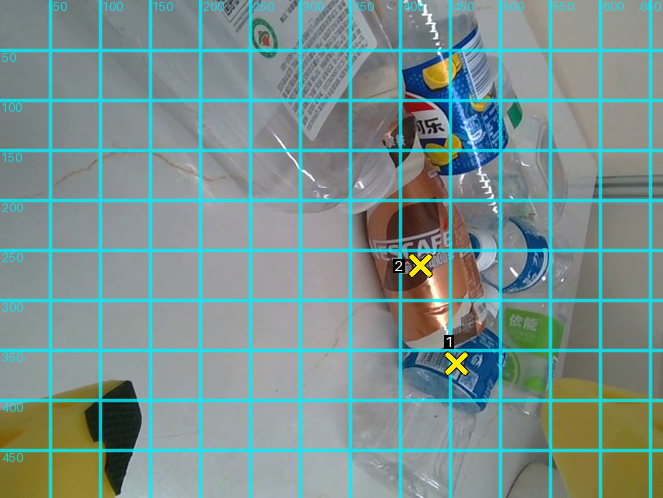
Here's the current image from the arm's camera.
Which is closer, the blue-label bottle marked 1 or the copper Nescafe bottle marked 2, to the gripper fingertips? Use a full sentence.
Out of the blue-label bottle marked 1 and the copper Nescafe bottle marked 2, the TCP is closer to the copper Nescafe bottle.
